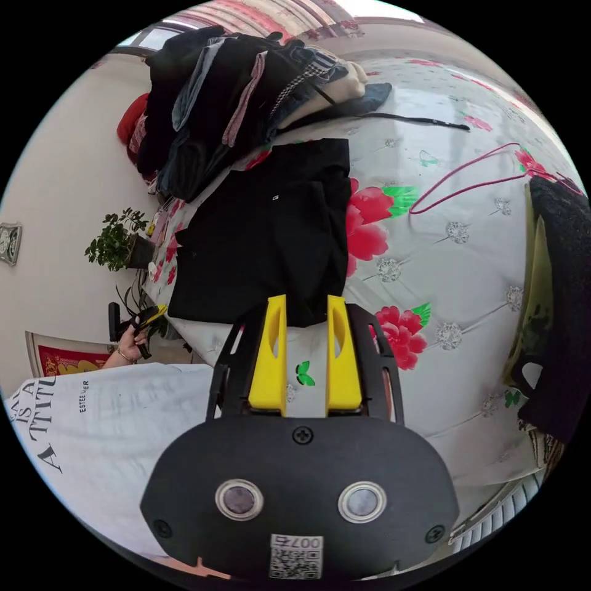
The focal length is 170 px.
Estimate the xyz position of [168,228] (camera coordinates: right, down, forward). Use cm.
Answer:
(-72.7, -41.9, 76.7)

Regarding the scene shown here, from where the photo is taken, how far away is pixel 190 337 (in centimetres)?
42.7

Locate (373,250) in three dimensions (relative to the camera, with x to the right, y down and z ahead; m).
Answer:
(0.103, -0.070, 0.217)

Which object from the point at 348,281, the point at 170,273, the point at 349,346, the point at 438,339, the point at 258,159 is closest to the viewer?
the point at 349,346

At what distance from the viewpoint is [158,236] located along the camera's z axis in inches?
33.31

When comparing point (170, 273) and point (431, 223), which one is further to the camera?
point (170, 273)

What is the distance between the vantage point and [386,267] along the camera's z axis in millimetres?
206

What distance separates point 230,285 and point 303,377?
0.236 metres

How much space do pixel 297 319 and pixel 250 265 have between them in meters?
0.151

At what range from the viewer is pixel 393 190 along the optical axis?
0.211 metres

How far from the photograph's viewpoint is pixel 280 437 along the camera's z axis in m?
0.044

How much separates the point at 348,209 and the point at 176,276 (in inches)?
22.14

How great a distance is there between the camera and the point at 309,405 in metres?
0.226

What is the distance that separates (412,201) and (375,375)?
256 millimetres

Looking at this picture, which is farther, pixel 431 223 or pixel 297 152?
pixel 297 152

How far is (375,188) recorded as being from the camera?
22.7 cm

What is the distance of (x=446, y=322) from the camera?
0.525 ft

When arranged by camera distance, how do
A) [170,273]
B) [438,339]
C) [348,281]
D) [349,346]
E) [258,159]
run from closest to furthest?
1. [349,346]
2. [438,339]
3. [348,281]
4. [258,159]
5. [170,273]

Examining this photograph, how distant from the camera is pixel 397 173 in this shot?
0.210 meters

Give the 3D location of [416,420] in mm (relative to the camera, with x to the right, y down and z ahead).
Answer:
(145, 143, 155)

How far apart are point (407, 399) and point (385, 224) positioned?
0.232 meters

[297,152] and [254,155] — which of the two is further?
[254,155]

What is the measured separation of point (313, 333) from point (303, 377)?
65 millimetres
